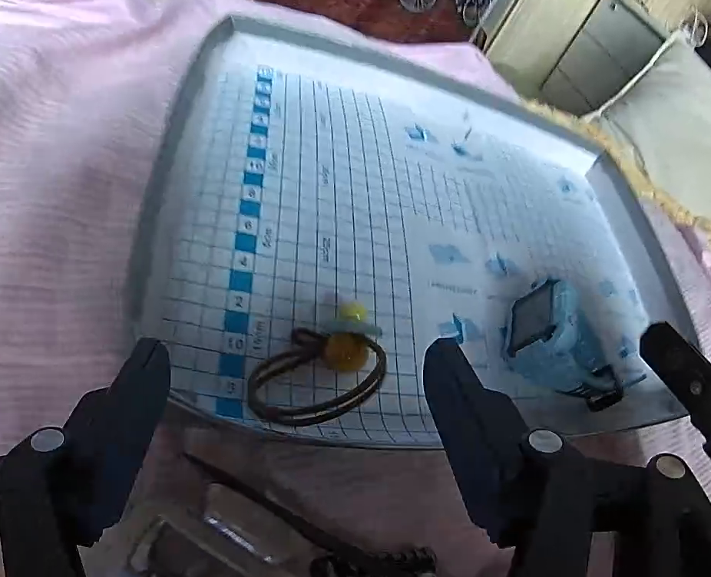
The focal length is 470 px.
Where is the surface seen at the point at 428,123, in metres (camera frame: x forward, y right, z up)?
(0.322, 0.055, 0.117)

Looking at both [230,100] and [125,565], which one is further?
[230,100]

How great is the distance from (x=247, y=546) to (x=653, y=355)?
0.170 meters

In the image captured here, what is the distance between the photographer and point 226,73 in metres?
0.269

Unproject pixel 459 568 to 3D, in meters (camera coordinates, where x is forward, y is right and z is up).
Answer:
(0.173, 0.048, -0.121)

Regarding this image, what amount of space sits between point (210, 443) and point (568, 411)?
186 millimetres

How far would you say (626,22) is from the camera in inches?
33.41

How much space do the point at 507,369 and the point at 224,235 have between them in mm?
156

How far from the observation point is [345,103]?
296mm

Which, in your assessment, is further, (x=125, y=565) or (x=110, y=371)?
(x=110, y=371)

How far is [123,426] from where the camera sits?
7.8cm

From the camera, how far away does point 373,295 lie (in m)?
0.224

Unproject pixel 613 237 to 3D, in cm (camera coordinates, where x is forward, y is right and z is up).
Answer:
(36.0, 22.2, 3.6)

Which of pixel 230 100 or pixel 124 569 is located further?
pixel 230 100

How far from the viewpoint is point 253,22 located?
264 millimetres

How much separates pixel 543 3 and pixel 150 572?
1233mm

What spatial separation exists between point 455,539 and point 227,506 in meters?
0.106

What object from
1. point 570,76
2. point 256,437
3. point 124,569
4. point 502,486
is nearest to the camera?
point 502,486

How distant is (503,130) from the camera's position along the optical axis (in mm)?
351

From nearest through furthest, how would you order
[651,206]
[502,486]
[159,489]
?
[502,486] → [159,489] → [651,206]

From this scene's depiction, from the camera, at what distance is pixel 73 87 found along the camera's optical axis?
200mm

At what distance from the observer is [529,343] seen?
0.728ft

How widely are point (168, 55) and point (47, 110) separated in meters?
0.088
